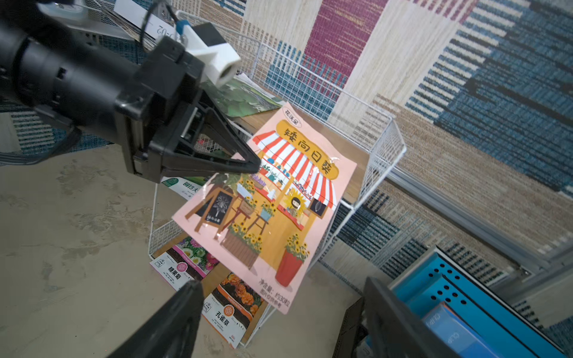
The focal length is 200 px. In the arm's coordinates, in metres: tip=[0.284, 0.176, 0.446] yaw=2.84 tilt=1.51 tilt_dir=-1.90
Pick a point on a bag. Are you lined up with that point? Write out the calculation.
Bag: at (272, 211)
Where the gripper would land, going straight down: below the picture
Gap right in the picture ≈ 0.002 m
Gap up in the picture ≈ 0.096 m
Picture right, in the arm's axes = (cos(yaw), sin(yaw)) = (cos(2.84), sin(2.84)) = (-0.955, 0.297)
Picture up, in the arm's axes = (-sin(yaw), cos(yaw)) = (-0.297, -0.955)
Move = gap right · picture right + gap up · picture up = 0.002 · (-0.955, 0.297) + 0.096 · (-0.297, -0.955) = (-0.030, -0.091) m
New position = tip + move = (0.284, 0.176) + (-0.030, -0.091) = (0.254, 0.085) m
Distance to move = √((-0.030)² + (-0.091)²) = 0.096 m
Lined up (within 0.02 m)? 0.096 ≥ 0.02, so no
